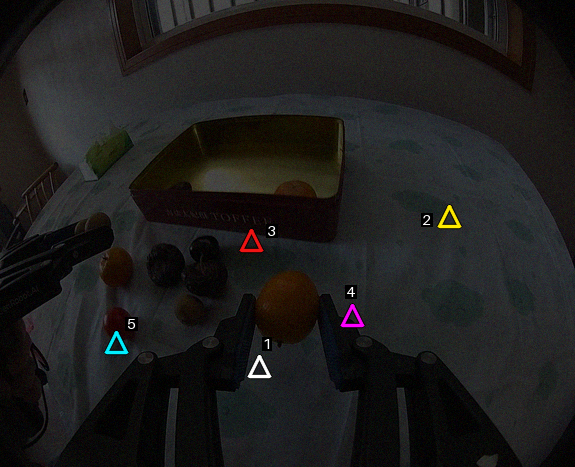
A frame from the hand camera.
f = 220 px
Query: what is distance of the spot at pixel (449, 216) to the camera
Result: ~0.205m
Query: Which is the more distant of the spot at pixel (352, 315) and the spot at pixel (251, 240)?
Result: the spot at pixel (251, 240)
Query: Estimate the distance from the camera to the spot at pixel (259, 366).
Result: ~0.138m
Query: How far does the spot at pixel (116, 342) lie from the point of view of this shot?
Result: ~0.146m
